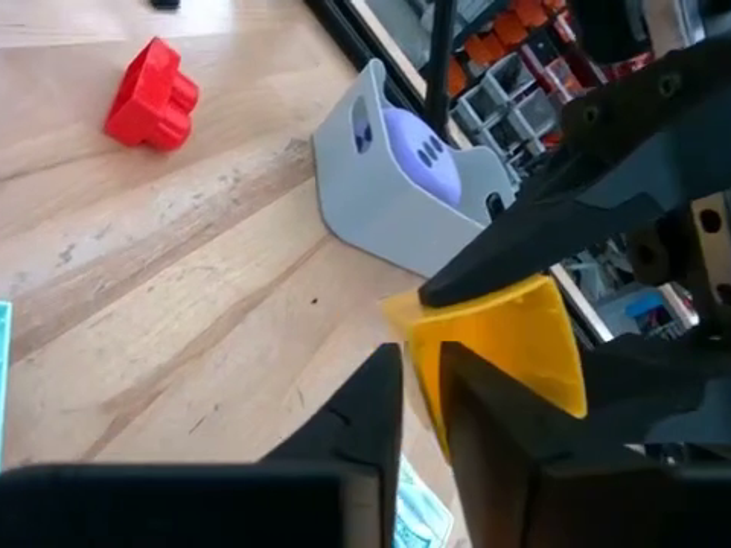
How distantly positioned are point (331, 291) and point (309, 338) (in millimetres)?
48

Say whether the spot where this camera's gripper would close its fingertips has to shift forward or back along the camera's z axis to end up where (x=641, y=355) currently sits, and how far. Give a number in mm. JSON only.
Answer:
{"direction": "forward", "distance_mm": 19}

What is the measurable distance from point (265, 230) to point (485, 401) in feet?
0.900

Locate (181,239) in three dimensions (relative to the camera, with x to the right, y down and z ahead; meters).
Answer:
(-0.103, -0.019, 0.278)

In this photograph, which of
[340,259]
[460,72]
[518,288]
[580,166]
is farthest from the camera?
[460,72]

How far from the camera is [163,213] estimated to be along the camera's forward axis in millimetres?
277

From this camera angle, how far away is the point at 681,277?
0.145m

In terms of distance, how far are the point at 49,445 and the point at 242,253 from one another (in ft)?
0.492

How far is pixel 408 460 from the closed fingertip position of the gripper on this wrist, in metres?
0.236

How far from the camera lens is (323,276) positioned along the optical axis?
0.351 metres

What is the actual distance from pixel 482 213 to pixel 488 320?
37.5 cm

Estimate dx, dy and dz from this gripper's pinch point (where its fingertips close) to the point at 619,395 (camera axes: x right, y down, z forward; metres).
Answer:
(0.046, 0.008, 0.002)

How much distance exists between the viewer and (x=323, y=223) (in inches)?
15.02

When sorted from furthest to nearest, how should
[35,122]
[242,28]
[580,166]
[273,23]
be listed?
[273,23], [242,28], [35,122], [580,166]

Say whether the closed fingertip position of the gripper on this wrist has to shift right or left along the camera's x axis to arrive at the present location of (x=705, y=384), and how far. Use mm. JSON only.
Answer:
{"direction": "right", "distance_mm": 64}

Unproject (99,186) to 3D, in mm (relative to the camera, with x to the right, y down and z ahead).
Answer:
(-138, -46, 256)

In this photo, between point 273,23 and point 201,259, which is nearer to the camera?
point 201,259

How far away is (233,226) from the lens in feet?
1.022

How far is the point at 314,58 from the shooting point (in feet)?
1.671

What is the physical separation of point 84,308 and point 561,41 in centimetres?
241.0

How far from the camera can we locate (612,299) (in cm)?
260.1

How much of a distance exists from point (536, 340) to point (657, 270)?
6.6 centimetres

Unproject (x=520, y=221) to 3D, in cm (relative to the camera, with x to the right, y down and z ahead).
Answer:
(3.5, -1.2, 11.0)

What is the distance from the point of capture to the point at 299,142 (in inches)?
16.28

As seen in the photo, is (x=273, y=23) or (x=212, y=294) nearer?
(x=212, y=294)

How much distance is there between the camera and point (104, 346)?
21.8cm
